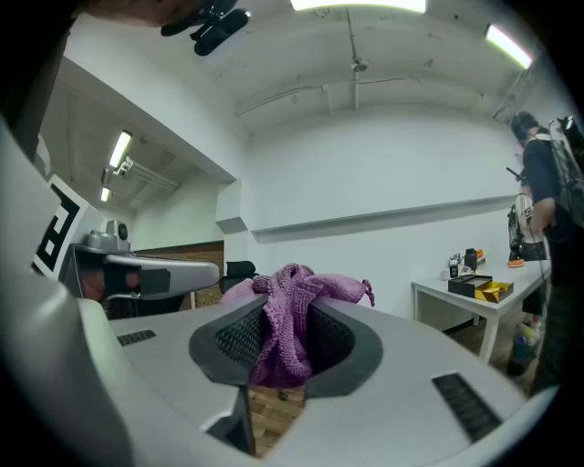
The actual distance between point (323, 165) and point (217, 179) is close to 136.1 centimeters.
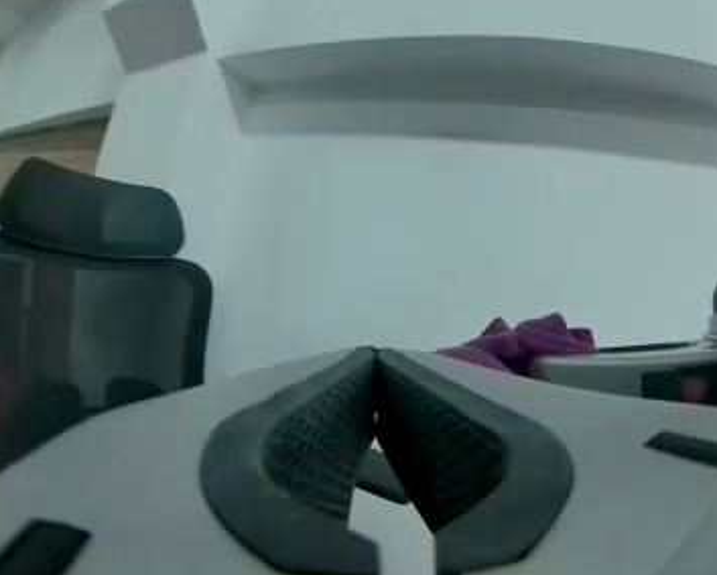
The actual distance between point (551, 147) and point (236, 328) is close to 90.7 centimeters.
